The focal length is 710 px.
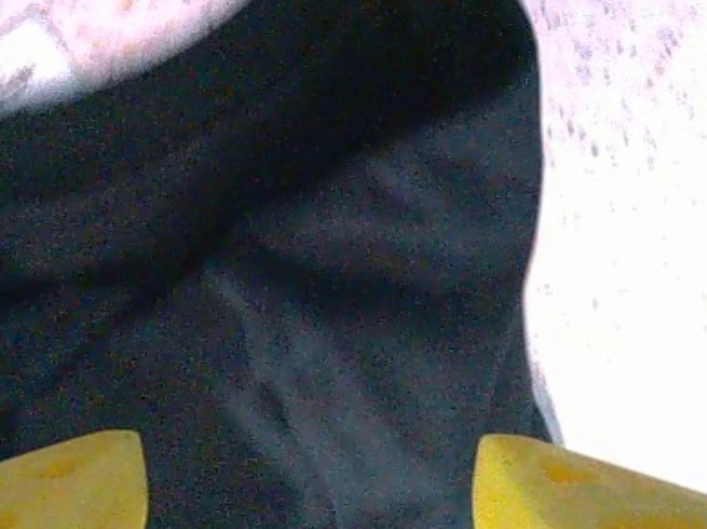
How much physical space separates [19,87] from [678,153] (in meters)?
0.20

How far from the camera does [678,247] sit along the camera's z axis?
0.25m

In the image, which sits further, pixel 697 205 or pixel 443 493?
pixel 697 205

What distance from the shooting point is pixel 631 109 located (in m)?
0.22

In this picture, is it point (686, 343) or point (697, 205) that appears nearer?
point (697, 205)

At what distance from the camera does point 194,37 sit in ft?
0.52

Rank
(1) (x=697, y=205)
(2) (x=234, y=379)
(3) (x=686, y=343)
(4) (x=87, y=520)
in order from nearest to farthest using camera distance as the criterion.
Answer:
(4) (x=87, y=520) → (2) (x=234, y=379) → (1) (x=697, y=205) → (3) (x=686, y=343)

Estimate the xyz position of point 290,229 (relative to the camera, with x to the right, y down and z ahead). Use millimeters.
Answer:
(-14, -8, 152)

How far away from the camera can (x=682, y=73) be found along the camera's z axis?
220 mm

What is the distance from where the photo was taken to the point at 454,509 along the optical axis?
193 millimetres

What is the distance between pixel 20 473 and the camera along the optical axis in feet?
0.25

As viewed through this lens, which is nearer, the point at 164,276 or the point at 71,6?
the point at 71,6

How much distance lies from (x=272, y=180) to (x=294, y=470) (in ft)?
0.24

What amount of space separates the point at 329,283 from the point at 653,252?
0.14m

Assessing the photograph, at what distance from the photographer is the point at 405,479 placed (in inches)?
7.02

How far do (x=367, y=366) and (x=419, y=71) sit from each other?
7.0cm

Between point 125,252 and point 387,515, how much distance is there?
0.09m

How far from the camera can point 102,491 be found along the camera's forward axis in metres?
0.08

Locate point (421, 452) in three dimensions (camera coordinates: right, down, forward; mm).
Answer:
(16, 45, 174)

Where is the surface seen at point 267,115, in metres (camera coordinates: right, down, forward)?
(-0.021, -0.036, 0.166)

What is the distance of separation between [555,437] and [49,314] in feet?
0.59

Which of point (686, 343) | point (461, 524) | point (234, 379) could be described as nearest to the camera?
point (234, 379)

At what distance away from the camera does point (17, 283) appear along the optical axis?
15.8 cm
